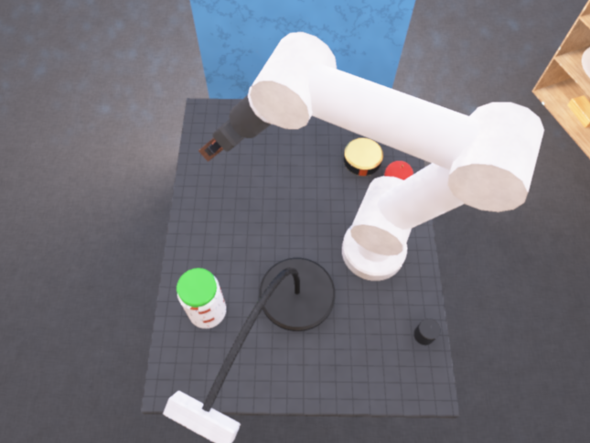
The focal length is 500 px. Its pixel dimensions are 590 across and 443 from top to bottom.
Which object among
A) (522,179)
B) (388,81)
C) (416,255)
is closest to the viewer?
(522,179)

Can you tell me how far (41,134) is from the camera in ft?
6.355

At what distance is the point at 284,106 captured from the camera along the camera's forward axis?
2.368 ft

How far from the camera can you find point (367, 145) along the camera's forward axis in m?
1.106

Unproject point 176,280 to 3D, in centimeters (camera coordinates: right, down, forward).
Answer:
(-23.7, 11.7, 98.6)

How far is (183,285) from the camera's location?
2.753 ft

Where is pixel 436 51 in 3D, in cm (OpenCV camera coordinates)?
(62.4, -74.7, 218.0)

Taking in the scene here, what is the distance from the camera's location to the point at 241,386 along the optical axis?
89.4 cm

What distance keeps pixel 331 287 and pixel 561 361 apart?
101.1 centimetres

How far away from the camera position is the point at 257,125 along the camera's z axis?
2.650 ft

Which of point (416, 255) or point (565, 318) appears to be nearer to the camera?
point (416, 255)

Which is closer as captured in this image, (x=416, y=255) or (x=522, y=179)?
(x=522, y=179)

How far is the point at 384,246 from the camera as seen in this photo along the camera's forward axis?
86.7cm

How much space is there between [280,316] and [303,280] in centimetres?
8.4

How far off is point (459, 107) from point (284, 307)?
143.6cm

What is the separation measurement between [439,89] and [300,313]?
1.476 metres

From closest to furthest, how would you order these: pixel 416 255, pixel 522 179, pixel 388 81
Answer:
pixel 522 179 → pixel 416 255 → pixel 388 81

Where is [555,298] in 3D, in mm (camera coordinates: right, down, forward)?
(865, 257, 1653)

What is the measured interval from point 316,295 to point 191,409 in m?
0.401

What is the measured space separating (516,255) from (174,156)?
1.296m

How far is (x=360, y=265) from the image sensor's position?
3.181 ft

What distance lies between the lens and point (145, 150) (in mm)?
1908
